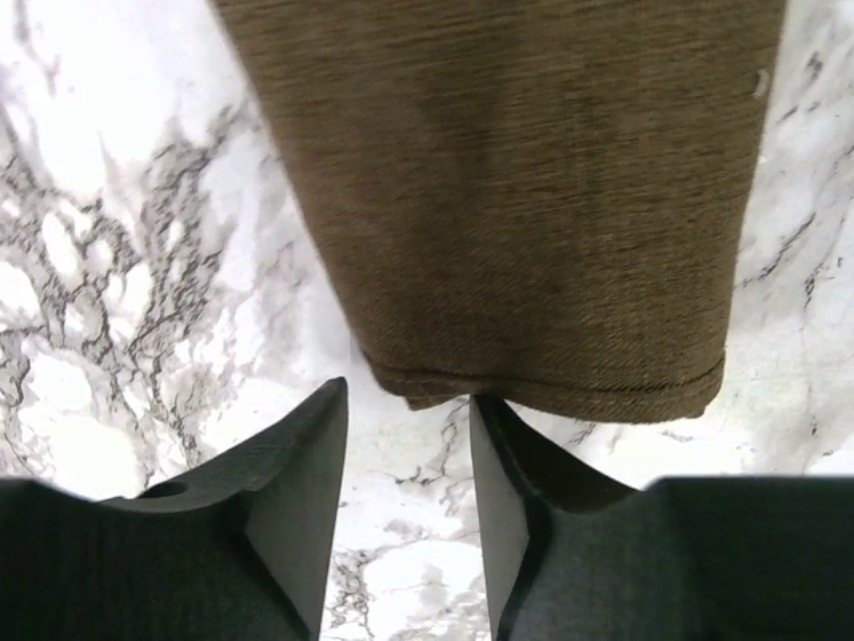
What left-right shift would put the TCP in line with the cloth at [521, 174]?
0.021 meters right.
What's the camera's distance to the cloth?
0.085 meters.
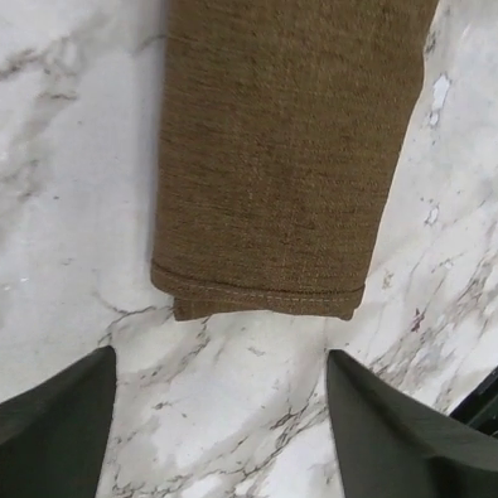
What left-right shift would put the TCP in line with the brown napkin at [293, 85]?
0.022 meters right.
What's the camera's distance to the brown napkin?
0.153 meters.
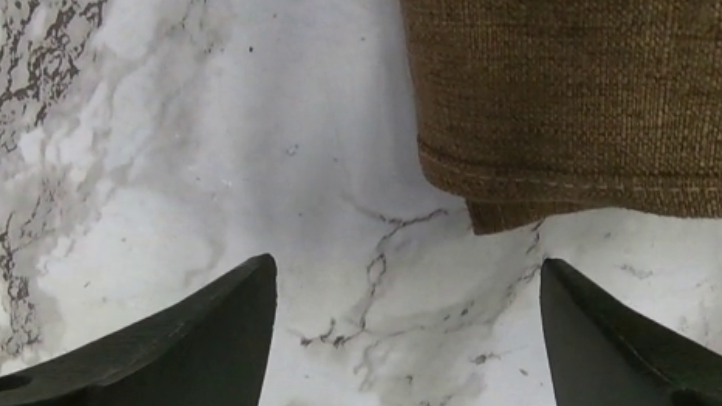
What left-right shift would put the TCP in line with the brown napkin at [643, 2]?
0.041 meters right.
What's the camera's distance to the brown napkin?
0.100 meters.
